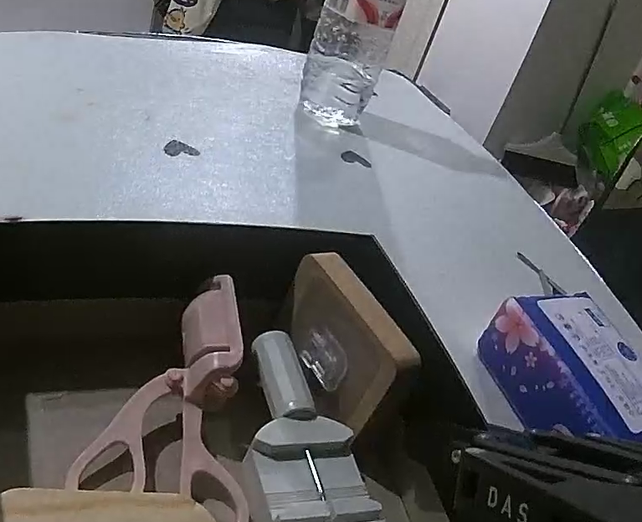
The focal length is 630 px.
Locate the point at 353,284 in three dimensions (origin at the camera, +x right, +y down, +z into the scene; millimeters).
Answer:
(14, 10, 275)

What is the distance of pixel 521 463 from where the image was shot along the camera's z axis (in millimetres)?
176

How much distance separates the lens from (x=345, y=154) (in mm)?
540

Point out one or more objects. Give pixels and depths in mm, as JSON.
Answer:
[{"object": "bench", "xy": [105, 122], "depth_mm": 458}]

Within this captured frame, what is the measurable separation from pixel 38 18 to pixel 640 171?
1.51 meters

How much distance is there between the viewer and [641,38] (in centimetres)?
183.0

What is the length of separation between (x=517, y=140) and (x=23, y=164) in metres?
1.78

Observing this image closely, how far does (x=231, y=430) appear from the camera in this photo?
264mm

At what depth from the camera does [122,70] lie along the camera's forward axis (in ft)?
1.79

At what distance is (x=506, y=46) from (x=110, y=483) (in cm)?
188.2

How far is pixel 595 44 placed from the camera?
1740 millimetres

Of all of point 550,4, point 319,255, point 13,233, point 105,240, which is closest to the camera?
point 13,233

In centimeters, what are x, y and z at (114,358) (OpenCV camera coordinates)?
(-9.5, 4.4, 27.5)

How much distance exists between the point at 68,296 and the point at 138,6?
1204 millimetres

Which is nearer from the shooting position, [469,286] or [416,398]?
[416,398]

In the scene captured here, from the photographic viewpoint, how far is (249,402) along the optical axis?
11.01 inches

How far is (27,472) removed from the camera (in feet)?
0.70

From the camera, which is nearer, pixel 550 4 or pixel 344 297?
pixel 344 297
